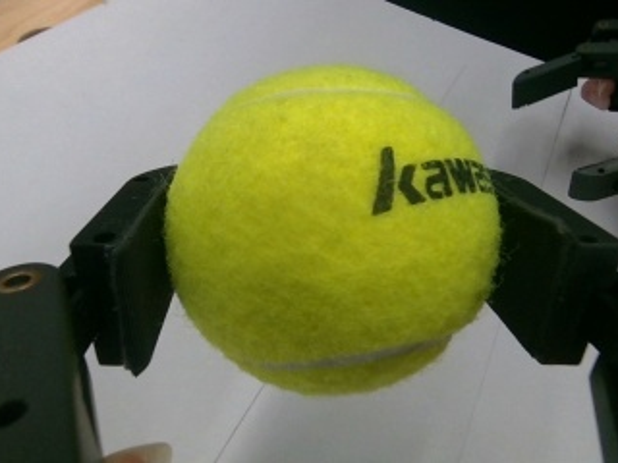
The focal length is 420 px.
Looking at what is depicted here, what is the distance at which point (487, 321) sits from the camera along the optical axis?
23.5 cm

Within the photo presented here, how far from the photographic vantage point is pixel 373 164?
69 millimetres

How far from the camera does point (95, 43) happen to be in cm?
32.8

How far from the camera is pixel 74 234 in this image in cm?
22.5

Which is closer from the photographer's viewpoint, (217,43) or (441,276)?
(441,276)

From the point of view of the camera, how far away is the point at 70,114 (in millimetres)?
277

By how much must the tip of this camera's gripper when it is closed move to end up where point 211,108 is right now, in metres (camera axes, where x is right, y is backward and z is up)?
(-0.072, -0.194, 0.084)

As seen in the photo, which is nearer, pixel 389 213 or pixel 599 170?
pixel 389 213

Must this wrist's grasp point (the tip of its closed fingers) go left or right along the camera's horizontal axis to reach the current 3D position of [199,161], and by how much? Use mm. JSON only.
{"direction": "left", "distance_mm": 21}

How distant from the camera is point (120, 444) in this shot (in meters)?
0.171

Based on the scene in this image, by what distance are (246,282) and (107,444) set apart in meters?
0.146

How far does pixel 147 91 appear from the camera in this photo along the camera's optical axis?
30.2 cm

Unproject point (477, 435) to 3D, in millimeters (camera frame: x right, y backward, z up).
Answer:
(79, -198, -96)

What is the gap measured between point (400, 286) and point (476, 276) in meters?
0.017

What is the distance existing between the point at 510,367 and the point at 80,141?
0.287 meters

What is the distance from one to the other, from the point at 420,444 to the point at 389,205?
0.163m

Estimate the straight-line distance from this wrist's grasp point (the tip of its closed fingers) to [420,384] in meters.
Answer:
0.139

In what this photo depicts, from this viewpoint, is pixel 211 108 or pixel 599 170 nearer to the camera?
pixel 599 170

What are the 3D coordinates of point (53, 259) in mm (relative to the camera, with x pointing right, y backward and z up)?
(-134, -214, -15)

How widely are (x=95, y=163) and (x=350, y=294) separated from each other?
24.0cm

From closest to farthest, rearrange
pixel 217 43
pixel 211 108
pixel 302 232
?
pixel 302 232
pixel 211 108
pixel 217 43

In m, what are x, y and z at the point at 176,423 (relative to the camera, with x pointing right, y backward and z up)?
(-0.057, -0.179, -0.083)

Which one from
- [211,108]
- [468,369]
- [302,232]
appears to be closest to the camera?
[302,232]

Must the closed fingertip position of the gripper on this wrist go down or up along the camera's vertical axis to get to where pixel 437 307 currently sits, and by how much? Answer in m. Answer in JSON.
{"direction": "down", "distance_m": 0.018}

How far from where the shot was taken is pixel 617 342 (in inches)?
2.84

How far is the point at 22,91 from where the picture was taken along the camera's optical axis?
0.285 meters

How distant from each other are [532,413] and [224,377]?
0.151 metres
